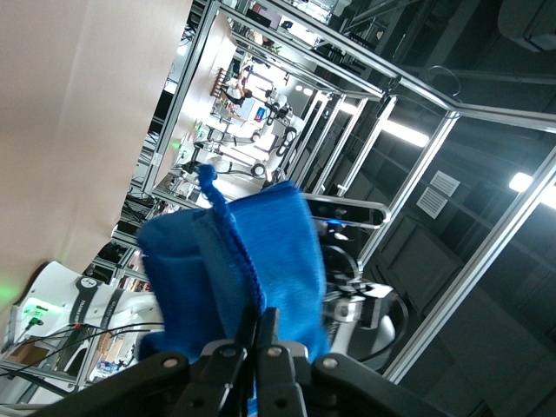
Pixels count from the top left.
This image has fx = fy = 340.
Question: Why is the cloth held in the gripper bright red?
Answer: The cloth in the gripper is blue, not red.

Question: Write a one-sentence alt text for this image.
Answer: A tilted view from a robot's wrist shows black gripper fingers holding up a cloth in a workspace with metal framing and white robot arms.

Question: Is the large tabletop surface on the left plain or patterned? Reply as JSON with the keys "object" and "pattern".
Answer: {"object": "tabletop", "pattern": "plain"}

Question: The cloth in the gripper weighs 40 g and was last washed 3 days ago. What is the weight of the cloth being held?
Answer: 40 g

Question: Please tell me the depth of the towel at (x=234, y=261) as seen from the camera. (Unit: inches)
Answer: 6.1

